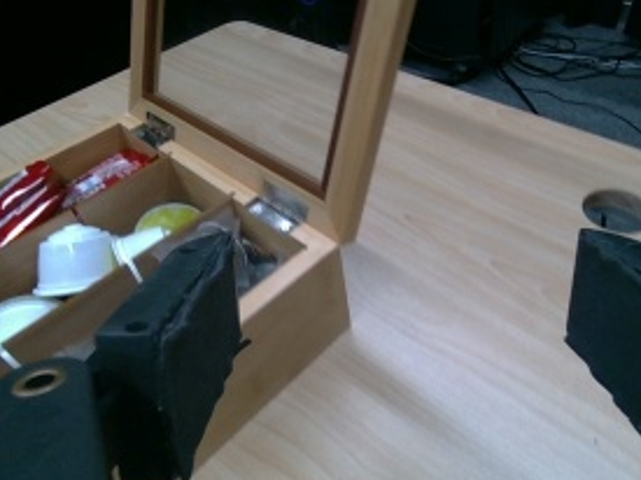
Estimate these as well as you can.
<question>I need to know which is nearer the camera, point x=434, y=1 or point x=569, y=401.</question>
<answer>Point x=569, y=401.</answer>
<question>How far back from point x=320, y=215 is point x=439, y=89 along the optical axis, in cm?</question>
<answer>Approx. 23.3 cm.</answer>
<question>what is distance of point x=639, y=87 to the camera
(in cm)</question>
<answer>Approx. 162.3 cm.</answer>
